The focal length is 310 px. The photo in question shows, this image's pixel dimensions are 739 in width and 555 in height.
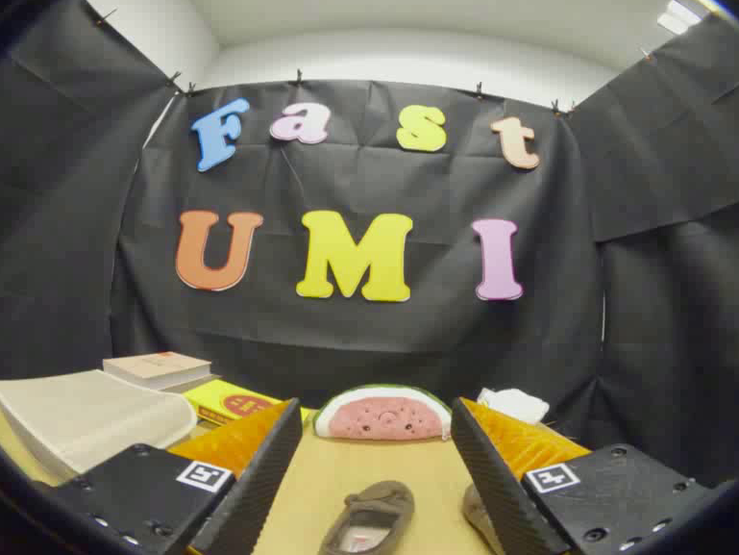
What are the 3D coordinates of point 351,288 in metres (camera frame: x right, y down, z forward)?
(-0.057, 0.038, 0.970)

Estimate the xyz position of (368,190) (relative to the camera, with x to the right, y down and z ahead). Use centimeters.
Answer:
(-0.6, -33.2, 100.5)

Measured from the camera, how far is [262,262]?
977 millimetres

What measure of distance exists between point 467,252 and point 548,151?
2.074ft

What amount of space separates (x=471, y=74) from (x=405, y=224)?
974 mm

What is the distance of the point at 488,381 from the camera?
915 millimetres

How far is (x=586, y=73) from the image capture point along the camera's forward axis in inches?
43.01

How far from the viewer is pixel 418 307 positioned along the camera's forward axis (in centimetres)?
95.4

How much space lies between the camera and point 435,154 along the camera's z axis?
1025 mm

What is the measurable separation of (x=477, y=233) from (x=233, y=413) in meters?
0.928

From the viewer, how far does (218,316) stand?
3.076ft

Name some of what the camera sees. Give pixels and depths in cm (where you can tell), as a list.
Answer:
- yellow packet (231,400): 61.0 cm
- watermelon-slice toy (381,413): 60.0 cm
- small grey-brown shoe (367,530)
- wooden table (342,470): 46.0 cm
- open book (87,418)

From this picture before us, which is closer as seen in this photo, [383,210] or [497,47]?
[383,210]

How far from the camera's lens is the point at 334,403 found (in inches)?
24.48

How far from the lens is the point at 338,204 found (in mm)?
1001

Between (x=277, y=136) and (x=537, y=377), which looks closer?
(x=537, y=377)

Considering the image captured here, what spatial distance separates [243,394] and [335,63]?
5.116 ft

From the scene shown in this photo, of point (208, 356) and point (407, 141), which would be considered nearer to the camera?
point (208, 356)
